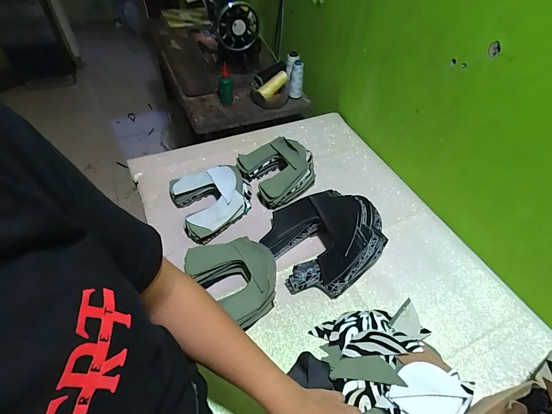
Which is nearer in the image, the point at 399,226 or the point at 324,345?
the point at 324,345

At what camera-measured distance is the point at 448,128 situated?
0.657m

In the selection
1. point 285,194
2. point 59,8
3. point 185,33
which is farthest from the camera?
point 59,8

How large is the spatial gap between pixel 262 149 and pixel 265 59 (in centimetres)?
53.6

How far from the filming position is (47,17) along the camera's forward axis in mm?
1864

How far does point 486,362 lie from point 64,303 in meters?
0.609

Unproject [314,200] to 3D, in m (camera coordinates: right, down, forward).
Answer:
(0.079, -0.014, 0.634)

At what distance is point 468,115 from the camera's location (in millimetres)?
612

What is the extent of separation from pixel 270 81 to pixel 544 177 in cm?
70.1

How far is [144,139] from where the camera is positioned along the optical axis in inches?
78.01

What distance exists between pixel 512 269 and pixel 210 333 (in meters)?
0.587

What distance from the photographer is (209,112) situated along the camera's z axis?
0.946 m

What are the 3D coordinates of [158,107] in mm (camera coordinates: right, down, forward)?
(-813, -687, 2170)

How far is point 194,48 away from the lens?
1125 millimetres

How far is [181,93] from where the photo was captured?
959mm

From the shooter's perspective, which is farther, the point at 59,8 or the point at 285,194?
the point at 59,8

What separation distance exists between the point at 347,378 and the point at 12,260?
0.459 m

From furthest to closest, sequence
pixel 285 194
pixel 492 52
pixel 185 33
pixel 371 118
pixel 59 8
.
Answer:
pixel 59 8
pixel 185 33
pixel 371 118
pixel 285 194
pixel 492 52

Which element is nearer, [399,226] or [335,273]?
[335,273]

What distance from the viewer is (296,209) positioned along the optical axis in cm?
64.4

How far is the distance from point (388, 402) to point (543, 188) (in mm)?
430

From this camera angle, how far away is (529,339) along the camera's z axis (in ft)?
1.745

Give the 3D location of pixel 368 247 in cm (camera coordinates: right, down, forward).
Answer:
(16.5, 7.2, 55.8)
